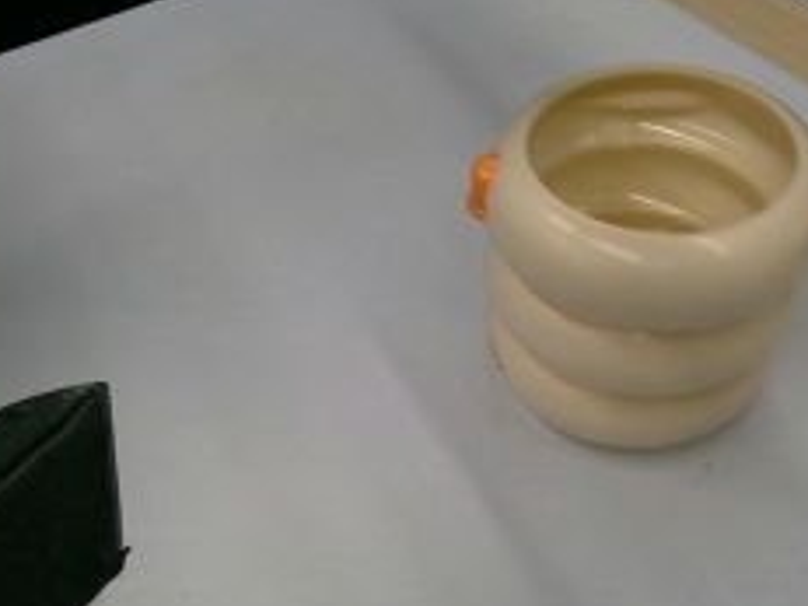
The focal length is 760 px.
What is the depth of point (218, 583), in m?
0.261
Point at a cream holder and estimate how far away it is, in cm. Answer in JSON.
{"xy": [652, 197], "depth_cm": 27.8}
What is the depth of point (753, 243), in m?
0.199
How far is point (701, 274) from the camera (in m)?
0.200
